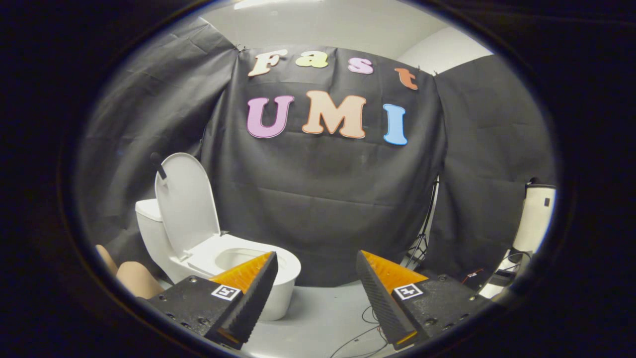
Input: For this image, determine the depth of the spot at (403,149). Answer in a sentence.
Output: The depth of the spot at (403,149) is 82.0 cm.
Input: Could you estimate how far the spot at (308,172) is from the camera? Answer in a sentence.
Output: The spot at (308,172) has a depth from the camera of 81.8 cm.
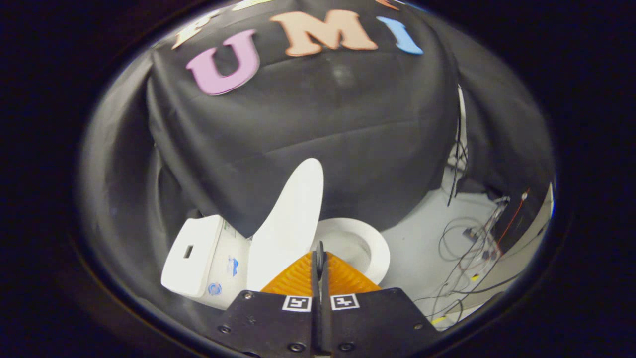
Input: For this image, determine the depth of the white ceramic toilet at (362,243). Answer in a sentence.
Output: The depth of the white ceramic toilet at (362,243) is 44.5 cm.
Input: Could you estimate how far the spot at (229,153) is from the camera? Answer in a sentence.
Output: The spot at (229,153) has a depth from the camera of 52.9 cm.
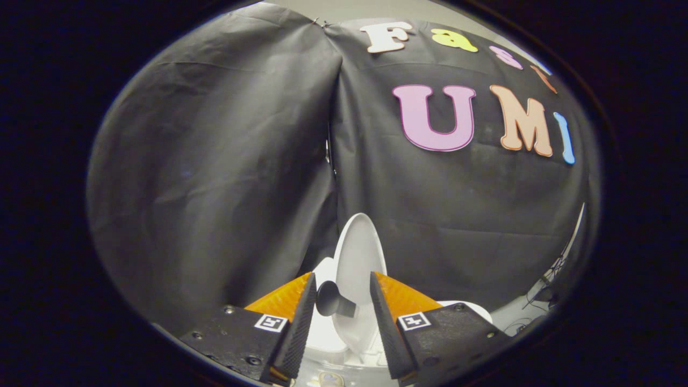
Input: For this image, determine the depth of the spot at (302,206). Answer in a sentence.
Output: The depth of the spot at (302,206) is 54.0 cm.
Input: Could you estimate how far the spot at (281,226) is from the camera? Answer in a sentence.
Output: The spot at (281,226) has a depth from the camera of 46.5 cm.
